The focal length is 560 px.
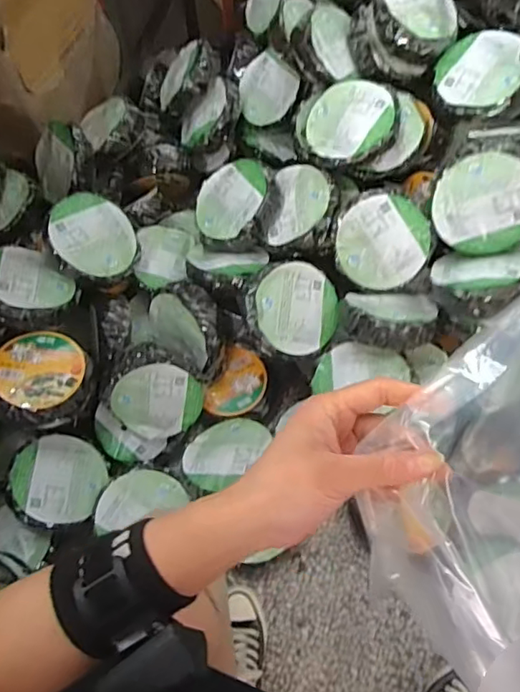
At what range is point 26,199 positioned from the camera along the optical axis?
1.054m

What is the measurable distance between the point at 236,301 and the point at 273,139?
44.7 centimetres

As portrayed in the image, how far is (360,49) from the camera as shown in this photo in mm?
1015

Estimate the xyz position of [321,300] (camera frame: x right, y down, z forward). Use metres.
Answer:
(0.103, -0.076, 0.944)

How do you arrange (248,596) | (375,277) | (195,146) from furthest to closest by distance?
1. (195,146)
2. (375,277)
3. (248,596)

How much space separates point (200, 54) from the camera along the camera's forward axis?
1.150 metres

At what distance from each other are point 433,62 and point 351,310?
50.0cm

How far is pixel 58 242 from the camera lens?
3.109 feet

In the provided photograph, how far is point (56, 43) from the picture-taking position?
108.8cm

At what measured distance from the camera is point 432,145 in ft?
3.396

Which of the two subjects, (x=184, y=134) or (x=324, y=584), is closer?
(x=324, y=584)

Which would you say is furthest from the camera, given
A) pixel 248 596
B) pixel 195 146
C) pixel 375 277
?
pixel 195 146

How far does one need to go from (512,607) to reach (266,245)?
719 mm

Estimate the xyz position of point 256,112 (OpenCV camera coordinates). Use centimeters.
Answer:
(-0.9, -49.3, 119.8)

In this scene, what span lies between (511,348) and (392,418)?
2.103ft

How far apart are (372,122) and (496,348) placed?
42.5 centimetres

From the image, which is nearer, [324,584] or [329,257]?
[324,584]

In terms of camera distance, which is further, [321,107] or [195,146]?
[195,146]

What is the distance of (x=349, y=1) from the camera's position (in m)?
1.109

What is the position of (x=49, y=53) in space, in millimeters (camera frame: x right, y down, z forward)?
(-404, -560, 1083)

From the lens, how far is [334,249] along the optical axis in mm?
962

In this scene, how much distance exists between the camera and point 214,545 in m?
0.329

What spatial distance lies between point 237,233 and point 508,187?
436 mm
